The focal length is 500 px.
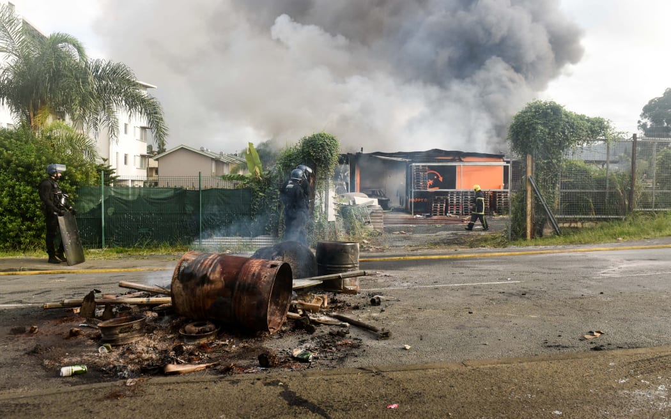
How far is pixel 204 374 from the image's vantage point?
12.7ft

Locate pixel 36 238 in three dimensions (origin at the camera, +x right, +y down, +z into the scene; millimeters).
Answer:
(-7246, 705, 12094)

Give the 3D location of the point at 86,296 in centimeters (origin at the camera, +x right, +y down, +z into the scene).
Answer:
(-267, 93, 534)

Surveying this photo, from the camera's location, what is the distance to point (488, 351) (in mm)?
4324

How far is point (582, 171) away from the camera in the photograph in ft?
44.4

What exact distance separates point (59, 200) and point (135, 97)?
7492mm

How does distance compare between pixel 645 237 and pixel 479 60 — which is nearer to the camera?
pixel 645 237

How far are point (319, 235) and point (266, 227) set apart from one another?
4.56ft

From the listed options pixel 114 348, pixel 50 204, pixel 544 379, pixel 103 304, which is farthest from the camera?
pixel 50 204

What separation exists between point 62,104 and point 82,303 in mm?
11696

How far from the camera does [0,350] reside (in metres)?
4.50

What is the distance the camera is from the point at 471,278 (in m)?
7.91

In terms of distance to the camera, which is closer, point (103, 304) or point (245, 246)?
point (103, 304)

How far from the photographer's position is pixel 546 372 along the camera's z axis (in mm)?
3812

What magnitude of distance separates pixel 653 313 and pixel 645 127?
7167 centimetres

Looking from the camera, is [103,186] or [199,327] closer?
[199,327]

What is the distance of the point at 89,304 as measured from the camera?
533 centimetres

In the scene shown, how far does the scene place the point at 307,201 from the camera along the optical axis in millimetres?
7961

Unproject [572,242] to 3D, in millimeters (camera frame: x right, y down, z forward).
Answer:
(5969, 830, 12570)

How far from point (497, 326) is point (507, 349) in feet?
2.49

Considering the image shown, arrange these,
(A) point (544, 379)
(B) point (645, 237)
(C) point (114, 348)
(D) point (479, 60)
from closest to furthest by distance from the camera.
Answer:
(A) point (544, 379), (C) point (114, 348), (B) point (645, 237), (D) point (479, 60)

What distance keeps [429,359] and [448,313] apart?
5.16ft

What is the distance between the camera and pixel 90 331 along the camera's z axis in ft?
16.3
